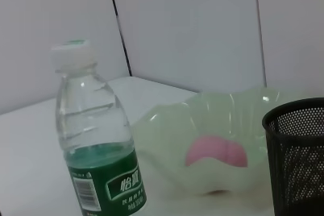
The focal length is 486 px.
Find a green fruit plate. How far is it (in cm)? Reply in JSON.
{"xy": [169, 129], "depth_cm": 58.8}
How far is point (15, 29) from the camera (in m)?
0.848
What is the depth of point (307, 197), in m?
0.370
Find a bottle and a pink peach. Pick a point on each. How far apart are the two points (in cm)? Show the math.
Bottle: at (103, 168), depth: about 40.6 cm
Pink peach: at (216, 153), depth: about 48.2 cm
Difference across the image: about 9.4 cm
Depth difference = 48.2 - 40.6 = 7.6 cm
Distance = sqrt(difference across the image^2 + depth difference^2) = sqrt(9.4^2 + 7.6^2) = 12.1 cm
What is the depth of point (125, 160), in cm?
41.6
